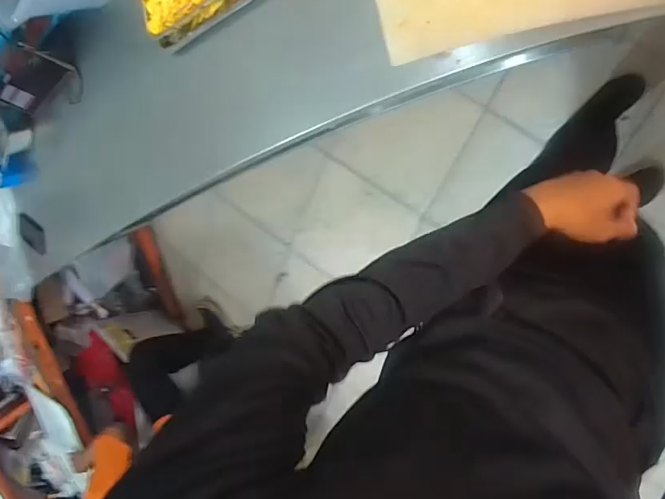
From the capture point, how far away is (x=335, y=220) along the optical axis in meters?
1.667

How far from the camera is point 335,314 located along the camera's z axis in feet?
1.290

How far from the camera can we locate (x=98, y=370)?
187.3 centimetres

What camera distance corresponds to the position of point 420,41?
0.551 meters

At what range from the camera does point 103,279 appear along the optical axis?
198.5cm

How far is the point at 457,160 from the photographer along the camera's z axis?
1.464 meters

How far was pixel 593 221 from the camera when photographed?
0.394 meters

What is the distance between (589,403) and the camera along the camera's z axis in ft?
1.039
